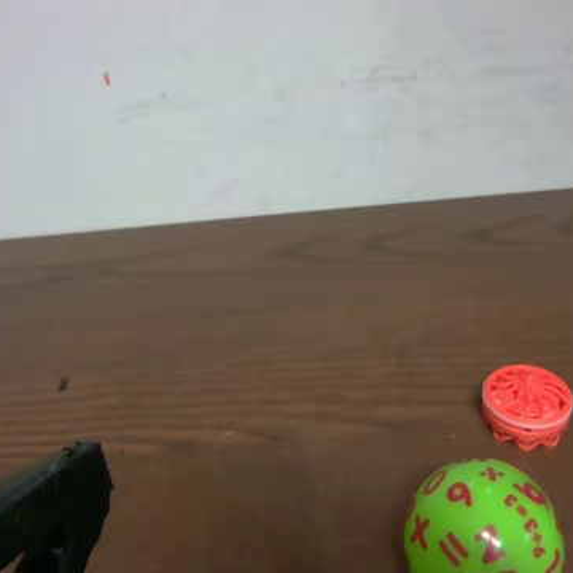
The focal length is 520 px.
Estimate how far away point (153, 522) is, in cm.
27.8
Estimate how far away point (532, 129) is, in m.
0.567
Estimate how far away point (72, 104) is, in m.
0.528
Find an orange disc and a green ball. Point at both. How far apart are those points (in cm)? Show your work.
Orange disc: at (526, 395), depth ≈ 30.5 cm
Green ball: at (479, 522), depth ≈ 19.8 cm
Gap in the image plane ≈ 6.1 cm
Depth gap = 30.5 − 19.8 = 10.7 cm
Distance = √(gap in the image plane² + depth gap²) = √(6.1² + 10.7²) = 12.3 cm
